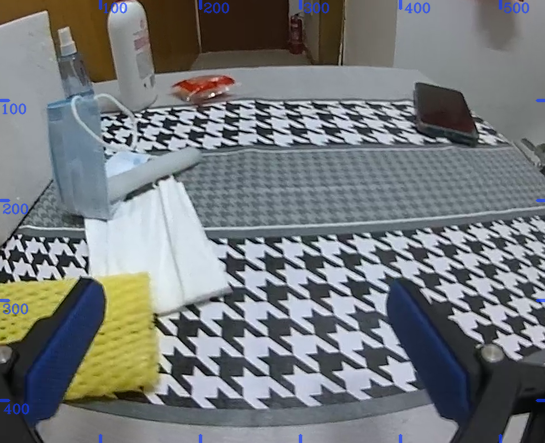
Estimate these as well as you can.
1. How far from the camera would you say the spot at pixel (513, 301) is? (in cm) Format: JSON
{"result_cm": 17.7}
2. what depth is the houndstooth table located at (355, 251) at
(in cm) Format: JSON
{"result_cm": 21.9}
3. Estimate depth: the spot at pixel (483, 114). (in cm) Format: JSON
{"result_cm": 135.4}
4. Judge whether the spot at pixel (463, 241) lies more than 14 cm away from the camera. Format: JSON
{"result": true}
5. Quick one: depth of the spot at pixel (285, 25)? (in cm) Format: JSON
{"result_cm": 337.4}
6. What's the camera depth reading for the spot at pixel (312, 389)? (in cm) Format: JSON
{"result_cm": 14.9}
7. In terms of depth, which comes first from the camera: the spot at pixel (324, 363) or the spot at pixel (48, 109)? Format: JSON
{"result": "spot at pixel (324, 363)"}
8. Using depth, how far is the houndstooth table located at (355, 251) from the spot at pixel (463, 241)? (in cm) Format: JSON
{"result_cm": 8.5}
